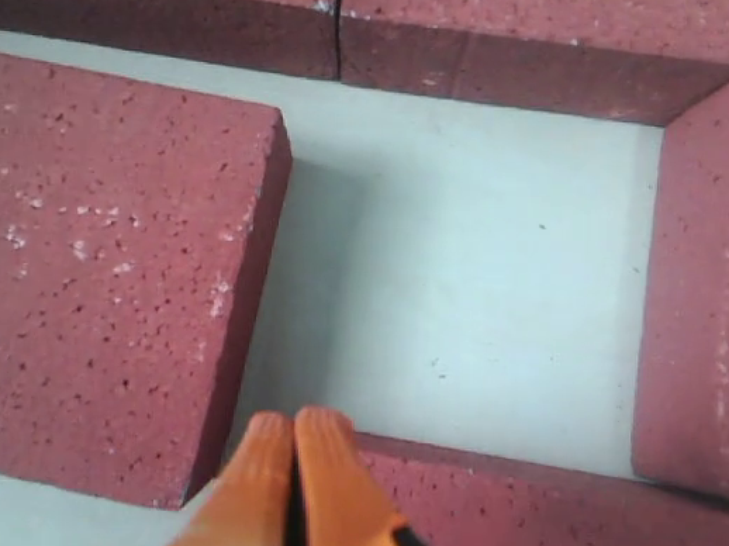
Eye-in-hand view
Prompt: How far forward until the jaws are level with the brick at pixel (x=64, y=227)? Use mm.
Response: About 90mm.

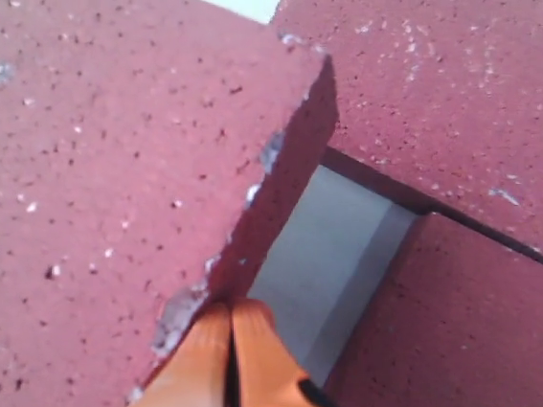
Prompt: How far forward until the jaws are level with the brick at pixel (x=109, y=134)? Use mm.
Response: About 16mm.

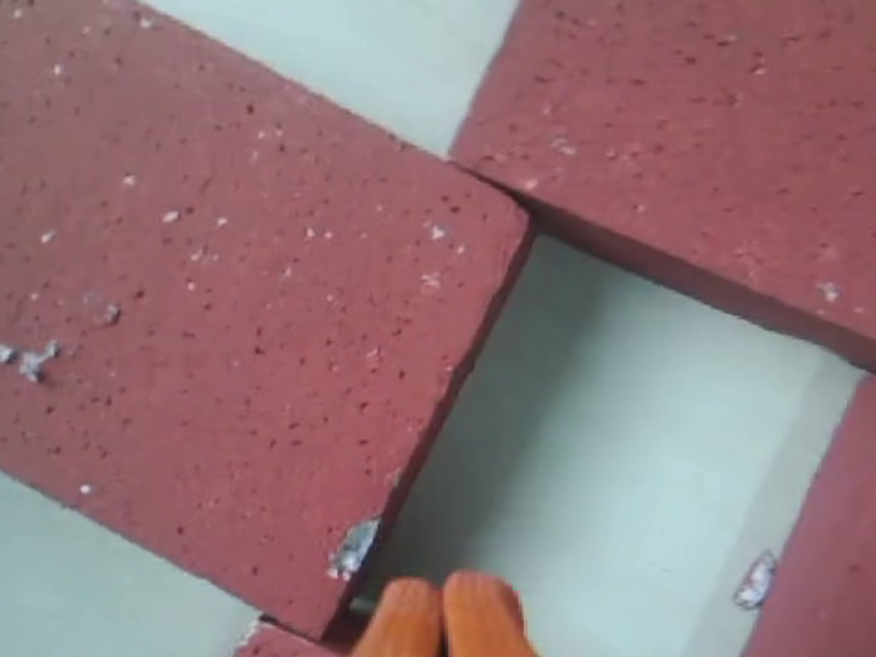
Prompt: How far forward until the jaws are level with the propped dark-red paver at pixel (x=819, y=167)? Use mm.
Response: About 120mm.

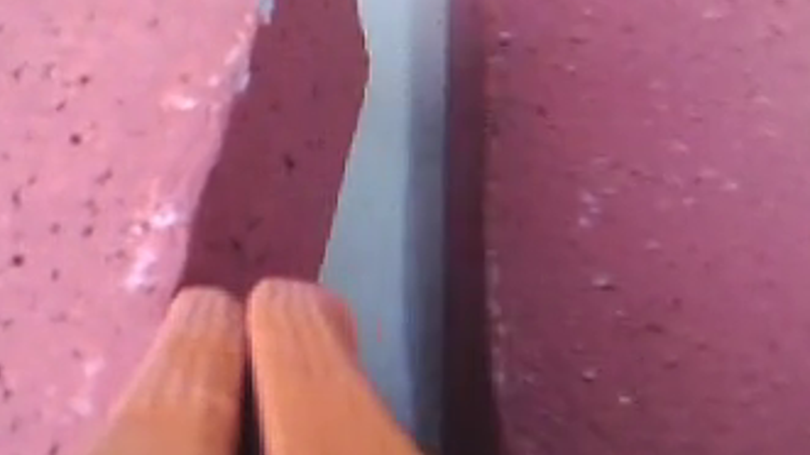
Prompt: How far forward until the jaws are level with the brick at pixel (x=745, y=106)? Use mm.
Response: About 87mm.

